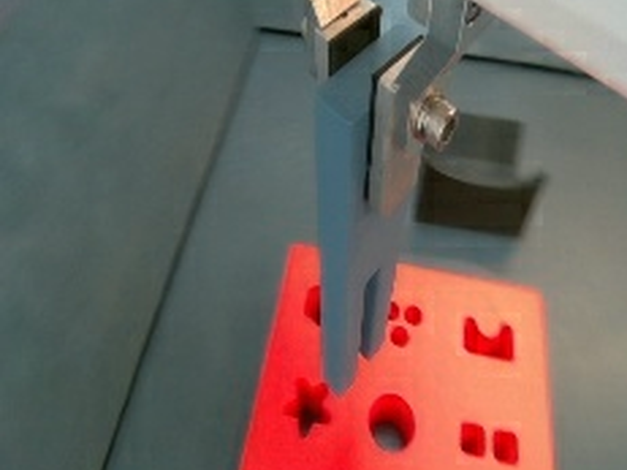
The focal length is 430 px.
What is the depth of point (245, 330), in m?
0.420
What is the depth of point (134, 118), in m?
0.438
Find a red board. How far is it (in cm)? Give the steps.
Location: (438, 465)
Edges: (253, 421), (549, 421)
Size in pixels = 549 - 253 = 296 px
Actual size ≈ 23.0 cm
Distance = focal length * actual size / size in pixels = 430 * 23.0 / 296 = 33.4 cm
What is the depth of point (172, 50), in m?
0.491
